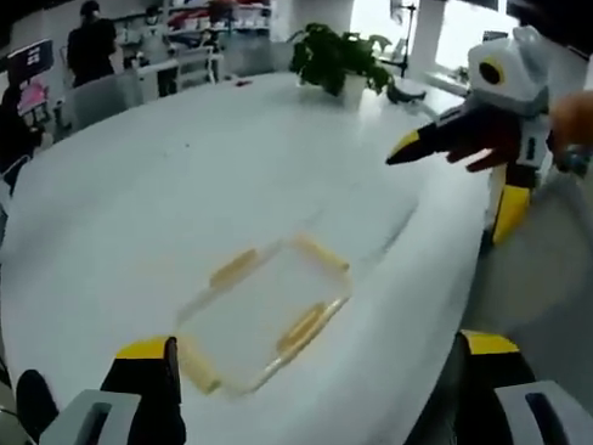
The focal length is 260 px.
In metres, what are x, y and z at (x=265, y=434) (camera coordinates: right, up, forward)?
(-0.030, -0.174, 0.158)

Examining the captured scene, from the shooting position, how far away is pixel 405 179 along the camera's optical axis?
0.460m

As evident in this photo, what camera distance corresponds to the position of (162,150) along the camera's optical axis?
0.521 meters

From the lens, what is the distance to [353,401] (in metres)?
0.181

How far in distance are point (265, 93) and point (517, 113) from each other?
92.6 cm

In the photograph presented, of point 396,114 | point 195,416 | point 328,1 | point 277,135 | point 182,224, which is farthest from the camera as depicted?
point 328,1

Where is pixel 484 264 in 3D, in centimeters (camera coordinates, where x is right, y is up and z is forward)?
(27.8, -6.4, 30.7)

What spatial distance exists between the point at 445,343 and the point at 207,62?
10.637ft

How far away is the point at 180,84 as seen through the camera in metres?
2.432

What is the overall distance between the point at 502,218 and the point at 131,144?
74.4cm

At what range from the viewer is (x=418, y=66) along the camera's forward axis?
13.673 feet

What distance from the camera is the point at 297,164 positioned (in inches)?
18.73

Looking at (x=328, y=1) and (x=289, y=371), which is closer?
(x=289, y=371)

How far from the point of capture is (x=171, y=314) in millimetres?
239

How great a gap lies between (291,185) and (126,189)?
310 millimetres

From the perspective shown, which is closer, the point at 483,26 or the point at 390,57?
the point at 390,57

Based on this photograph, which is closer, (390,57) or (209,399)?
(209,399)

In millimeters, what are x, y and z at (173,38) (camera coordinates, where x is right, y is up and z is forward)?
(-2188, 3094, 3195)

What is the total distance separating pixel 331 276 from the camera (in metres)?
0.287

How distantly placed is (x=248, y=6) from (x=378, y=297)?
5.935 m

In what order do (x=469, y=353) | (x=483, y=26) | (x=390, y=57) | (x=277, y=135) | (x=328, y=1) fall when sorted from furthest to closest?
(x=328, y=1)
(x=483, y=26)
(x=390, y=57)
(x=277, y=135)
(x=469, y=353)

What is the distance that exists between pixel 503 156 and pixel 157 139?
2.325 ft

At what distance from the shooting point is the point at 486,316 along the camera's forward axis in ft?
0.778
